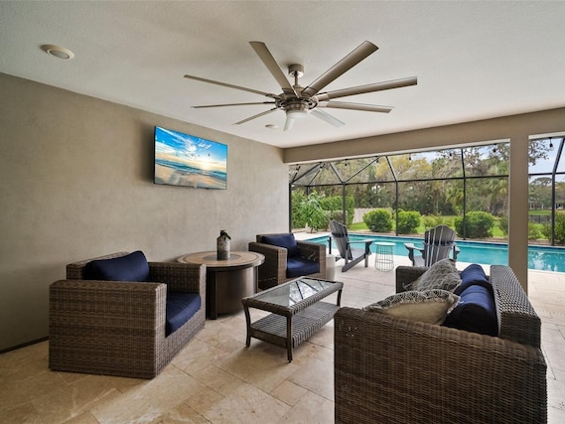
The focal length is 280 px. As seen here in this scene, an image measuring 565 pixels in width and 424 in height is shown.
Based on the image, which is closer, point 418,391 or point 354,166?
point 418,391

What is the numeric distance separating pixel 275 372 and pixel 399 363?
1.12 m

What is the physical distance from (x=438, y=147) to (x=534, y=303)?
96.6 inches

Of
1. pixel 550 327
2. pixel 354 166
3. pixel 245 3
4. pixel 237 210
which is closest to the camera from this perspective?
pixel 245 3

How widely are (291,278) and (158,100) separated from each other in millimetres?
2832

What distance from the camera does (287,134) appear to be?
466 cm

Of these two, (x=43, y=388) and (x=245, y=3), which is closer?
(x=245, y=3)

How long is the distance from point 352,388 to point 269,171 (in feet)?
14.3

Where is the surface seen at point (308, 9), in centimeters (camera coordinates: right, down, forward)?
(16, -123, 167)

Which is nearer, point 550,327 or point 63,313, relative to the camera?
point 63,313

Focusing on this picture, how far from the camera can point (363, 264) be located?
620 cm

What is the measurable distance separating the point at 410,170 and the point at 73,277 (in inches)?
382

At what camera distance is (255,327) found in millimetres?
2517

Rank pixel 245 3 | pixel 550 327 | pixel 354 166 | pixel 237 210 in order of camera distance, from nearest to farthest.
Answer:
pixel 245 3
pixel 550 327
pixel 237 210
pixel 354 166

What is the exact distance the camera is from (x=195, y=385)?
1979mm

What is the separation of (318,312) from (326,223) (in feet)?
25.0

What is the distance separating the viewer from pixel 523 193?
11.8 ft

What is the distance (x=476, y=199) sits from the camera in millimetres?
8474

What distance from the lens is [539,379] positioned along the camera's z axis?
1.07 m

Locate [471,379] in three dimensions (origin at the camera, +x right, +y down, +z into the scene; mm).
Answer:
(806, 717, 1180)

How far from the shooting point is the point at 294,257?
4575 mm

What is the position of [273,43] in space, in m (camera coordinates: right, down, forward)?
(-0.07, -1.23, 2.01)

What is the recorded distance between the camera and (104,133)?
3105 millimetres
